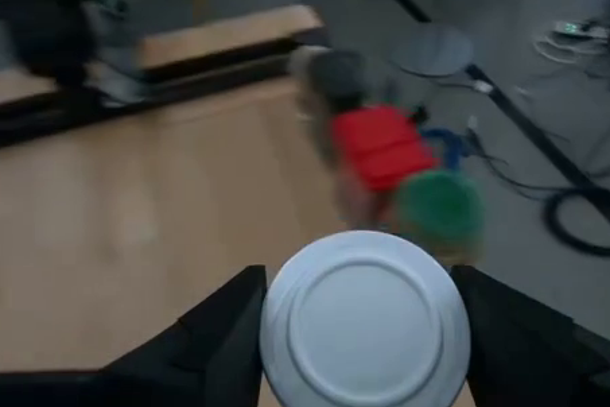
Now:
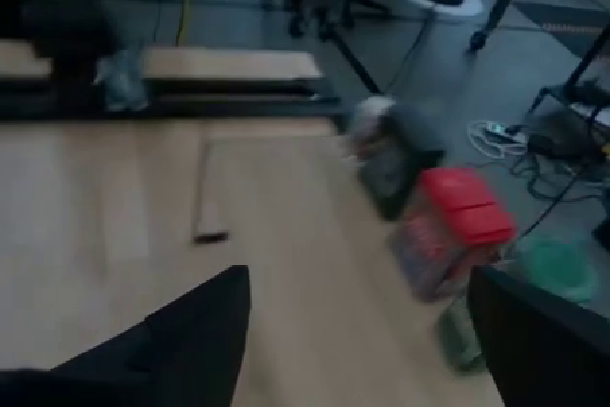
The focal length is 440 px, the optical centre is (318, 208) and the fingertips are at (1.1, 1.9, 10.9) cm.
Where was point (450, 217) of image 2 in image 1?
[358, 164]
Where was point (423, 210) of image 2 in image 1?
[350, 158]
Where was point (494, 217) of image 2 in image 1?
[401, 157]
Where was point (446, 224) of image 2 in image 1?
[356, 171]
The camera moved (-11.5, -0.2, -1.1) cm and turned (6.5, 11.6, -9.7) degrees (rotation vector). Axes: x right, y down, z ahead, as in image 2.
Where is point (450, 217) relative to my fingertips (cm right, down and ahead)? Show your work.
Same point in image 1: (358, 164)
Lens distortion: small
Without the rotation = (358, 164) rotated by (-6.5, -11.6, 9.7) degrees = (272, 214)
Shift in x = 272 - 450 = -178 px
Pixels from centre = 272 - 318 = -46 px
Depth = (focal length * move right - pixels from centre * move ahead) / shift = (440 * (-11.5) - (-46) * (-1.1)) / (-178) = (-5060 - 50.6) / (-178) = -5110.6 / (-178) = 28.7 cm
Right of the camera = (x - centre x) * depth / focal length = (450 - 318) * 28.7 / 440 = 8.6 cm
Down from the camera = (y - centre y) * depth / focal length = (217 - 208) * 28.7 / 440 = 0.6 cm
From the fingertips = (right, down, depth) - fingertips = (8.6, 0.6, 28.7) - (1.1, 1.9, 10.9) = (7.5, -1.3, 17.8) cm
Would closing now pinch that exact spot? no
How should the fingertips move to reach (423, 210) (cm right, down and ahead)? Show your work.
Same point in image 1: (350, 158)
Lens distortion: small
Without the rotation = (350, 158) rotated by (-6.5, -11.6, 9.7) degrees = (265, 206)
Shift in x = 265 - 423 = -158 px
Pixels from centre = 265 - 318 = -53 px
Depth = (focal length * move right - pixels from centre * move ahead) / shift = (440 * (-11.5) - (-53) * (-1.1)) / (-158) = (-5060 - 58.3) / (-158) = -5118.3 / (-158) = 32.4 cm
Right of the camera = (x - centre x) * depth / focal length = (423 - 318) * 32.4 / 440 = 7.7 cm
Down from the camera = (y - centre y) * depth / focal length = (210 - 208) * 32.4 / 440 = 0.1 cm
From the fingertips = (right, down, depth) - fingertips = (7.7, 0.1, 32.4) - (1.1, 1.9, 10.9) = (6.6, -1.8, 21.5) cm
Would closing now pinch that exact spot? no
